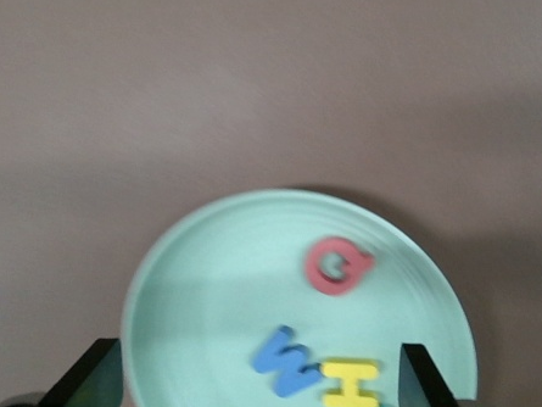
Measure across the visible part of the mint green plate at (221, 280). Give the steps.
Real size ≈ 19.5 cm
Opposite edges: (123, 332), (469, 332)
Size in pixels = 469 − 123 = 346 px
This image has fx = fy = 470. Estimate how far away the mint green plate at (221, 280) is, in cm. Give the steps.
Distance = focal length × real size ÷ size in pixels = 470 × 19.5 ÷ 346 = 26.5 cm
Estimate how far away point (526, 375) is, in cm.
26.4
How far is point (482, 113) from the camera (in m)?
0.248
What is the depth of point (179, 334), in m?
0.294
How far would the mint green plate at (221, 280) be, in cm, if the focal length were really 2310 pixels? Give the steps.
Distance = focal length × real size ÷ size in pixels = 2310 × 19.5 ÷ 346 = 130.2 cm
